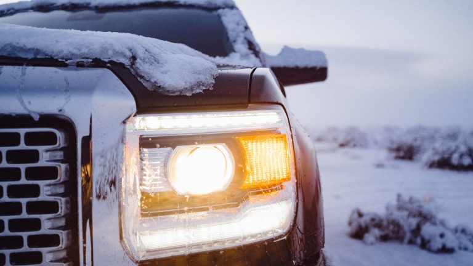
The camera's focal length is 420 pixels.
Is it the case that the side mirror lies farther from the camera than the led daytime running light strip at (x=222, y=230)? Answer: yep
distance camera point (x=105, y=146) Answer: 77.2 cm
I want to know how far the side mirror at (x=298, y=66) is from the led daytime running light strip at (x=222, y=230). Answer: 120.9 cm
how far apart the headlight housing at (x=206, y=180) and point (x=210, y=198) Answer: 3.6 cm
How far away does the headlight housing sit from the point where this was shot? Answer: 82.4 cm
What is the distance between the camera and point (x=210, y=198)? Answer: 82.7 cm
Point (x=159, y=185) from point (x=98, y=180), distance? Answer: 11.1 cm
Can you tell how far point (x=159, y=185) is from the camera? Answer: 80.4 cm
